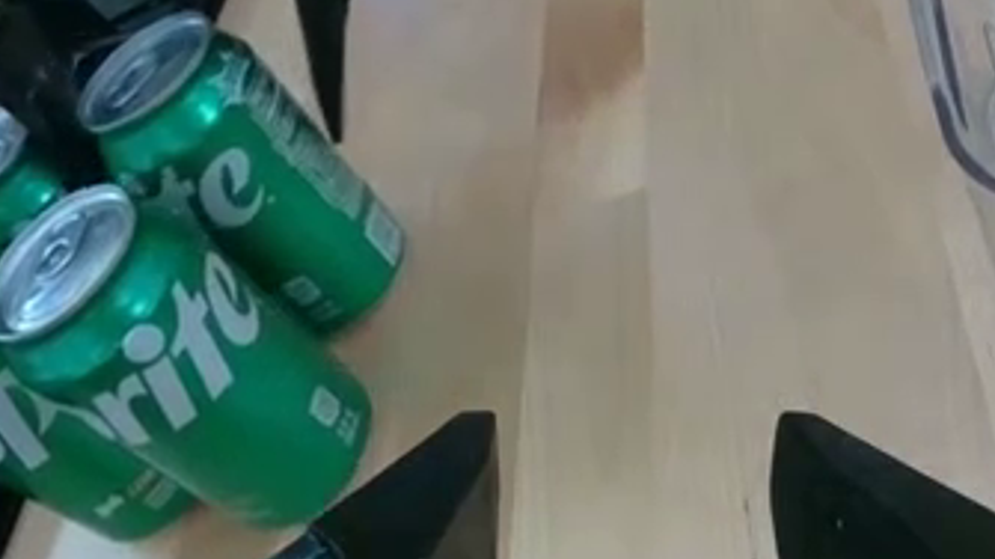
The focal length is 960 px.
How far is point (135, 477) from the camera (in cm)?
33.9
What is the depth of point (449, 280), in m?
0.373
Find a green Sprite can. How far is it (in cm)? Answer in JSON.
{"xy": [194, 120], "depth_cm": 31.1}
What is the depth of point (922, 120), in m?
0.316
